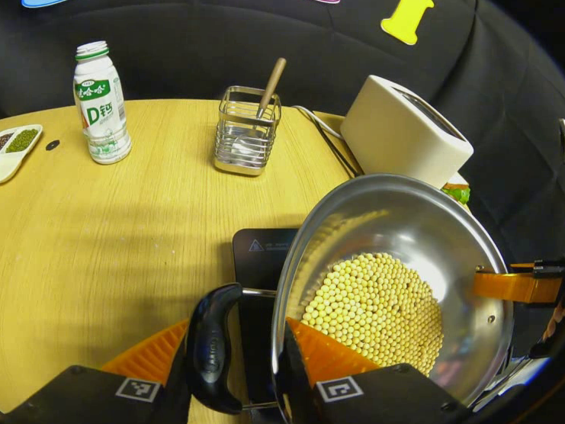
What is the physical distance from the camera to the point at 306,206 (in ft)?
1.086

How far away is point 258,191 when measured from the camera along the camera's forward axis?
323 millimetres

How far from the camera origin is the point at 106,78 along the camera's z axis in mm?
182

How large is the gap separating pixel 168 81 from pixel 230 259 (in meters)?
0.483

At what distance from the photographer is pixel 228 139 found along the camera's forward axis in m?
0.279

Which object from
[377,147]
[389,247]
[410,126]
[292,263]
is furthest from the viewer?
[377,147]

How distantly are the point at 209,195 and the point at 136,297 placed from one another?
6.52 inches

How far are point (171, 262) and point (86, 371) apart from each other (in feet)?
0.606

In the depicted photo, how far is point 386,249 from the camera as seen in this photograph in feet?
0.782

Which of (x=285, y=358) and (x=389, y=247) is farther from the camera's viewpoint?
(x=389, y=247)

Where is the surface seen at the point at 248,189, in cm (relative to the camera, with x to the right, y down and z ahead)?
(-4.5, -3.4, 32.1)

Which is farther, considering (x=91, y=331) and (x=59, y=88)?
(x=59, y=88)

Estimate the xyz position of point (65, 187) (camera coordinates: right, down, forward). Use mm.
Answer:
(-290, -41, 232)

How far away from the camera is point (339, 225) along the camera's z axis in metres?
0.190

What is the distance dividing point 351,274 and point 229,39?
54.9cm

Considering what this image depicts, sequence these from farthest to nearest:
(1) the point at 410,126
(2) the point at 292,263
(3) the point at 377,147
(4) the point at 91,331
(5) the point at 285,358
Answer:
(3) the point at 377,147 > (1) the point at 410,126 > (4) the point at 91,331 > (2) the point at 292,263 > (5) the point at 285,358

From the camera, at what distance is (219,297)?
11.3 cm

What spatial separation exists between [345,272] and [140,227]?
0.222 metres

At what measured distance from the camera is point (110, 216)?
23.4 cm

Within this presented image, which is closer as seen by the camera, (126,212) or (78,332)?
(78,332)

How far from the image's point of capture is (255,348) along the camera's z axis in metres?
0.155

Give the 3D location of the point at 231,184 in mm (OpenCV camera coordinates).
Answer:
(-68, -43, 319)

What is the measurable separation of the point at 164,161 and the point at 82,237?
0.168 meters
